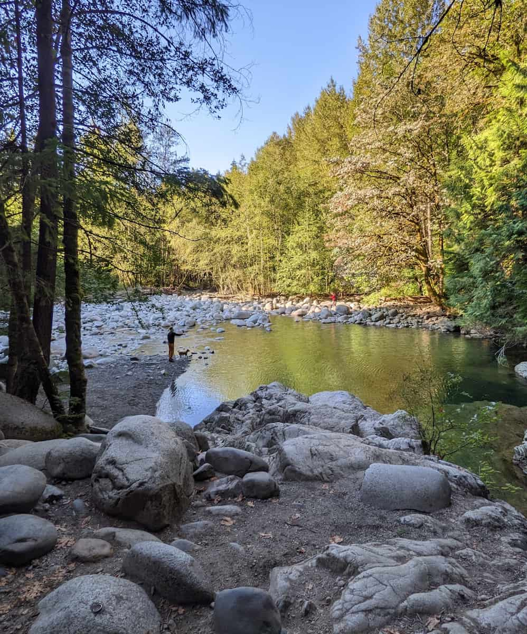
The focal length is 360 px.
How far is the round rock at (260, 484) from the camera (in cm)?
312.1
